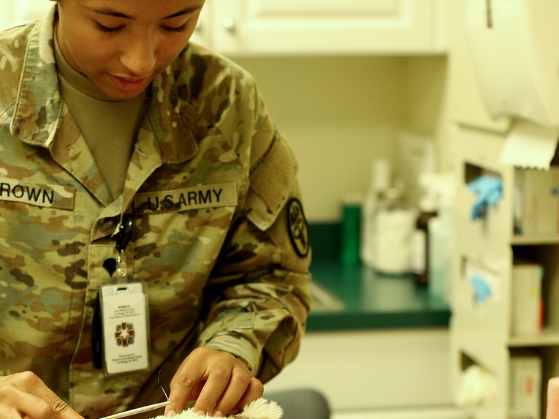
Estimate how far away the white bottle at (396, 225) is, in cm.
260.9
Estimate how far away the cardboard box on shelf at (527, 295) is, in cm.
205.7
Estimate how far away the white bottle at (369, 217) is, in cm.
270.1
